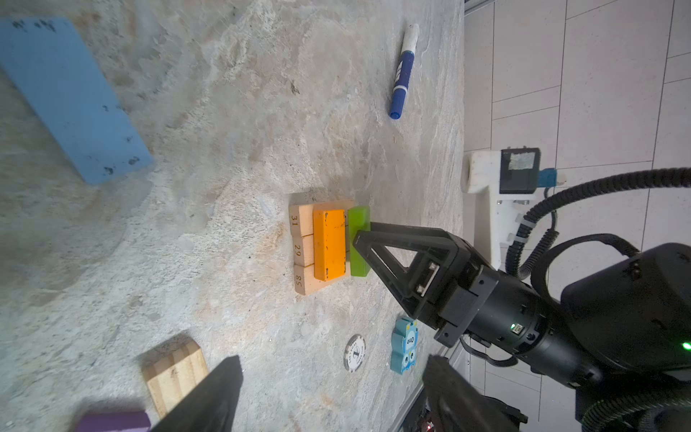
Are the fingertips left or right of the green bar located at <358, 216> from this viewpoint? left
In camera-relative terms, what left/right, up/down and forward/back movement carries the green bar located at <358, 216> to the position of the orange bar located at <328, 245>? I need it in metres. No need to be exact. 0.03 m to the left, 0.02 m down, 0.02 m back
